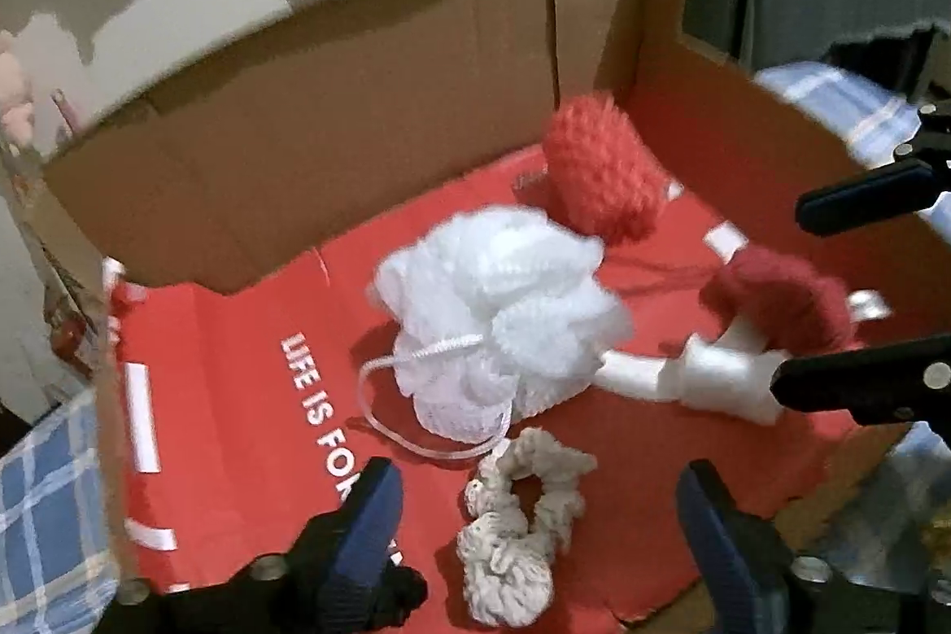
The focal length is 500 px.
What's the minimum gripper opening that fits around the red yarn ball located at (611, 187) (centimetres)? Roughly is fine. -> Roughly 6 centimetres.
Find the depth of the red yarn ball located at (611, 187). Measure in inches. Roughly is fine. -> Roughly 10 inches.
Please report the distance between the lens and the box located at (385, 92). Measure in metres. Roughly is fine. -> Roughly 0.23 metres.
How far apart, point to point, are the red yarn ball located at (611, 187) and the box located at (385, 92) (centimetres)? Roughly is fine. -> Roughly 13 centimetres.
